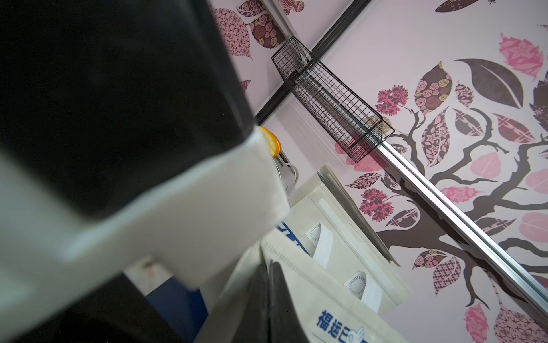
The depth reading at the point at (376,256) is 28.2cm.
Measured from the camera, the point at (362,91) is 60.8cm away.
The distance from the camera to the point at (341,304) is 13.5cm.
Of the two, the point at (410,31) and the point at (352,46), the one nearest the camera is the point at (410,31).
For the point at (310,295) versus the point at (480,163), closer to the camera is the point at (310,295).
